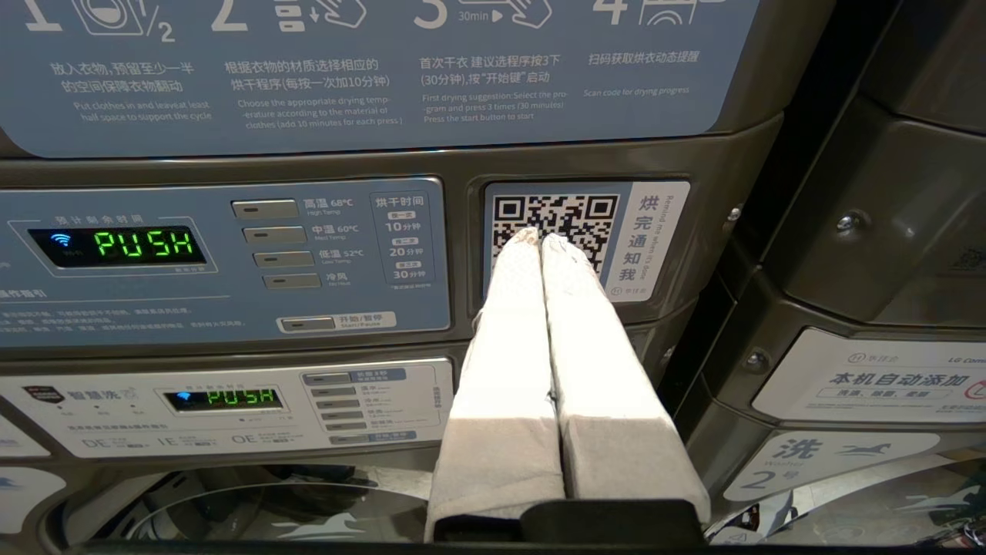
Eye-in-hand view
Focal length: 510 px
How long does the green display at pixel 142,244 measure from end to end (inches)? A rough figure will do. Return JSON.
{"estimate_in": 3}
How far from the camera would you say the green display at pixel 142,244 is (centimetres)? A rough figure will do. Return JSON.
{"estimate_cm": 23}
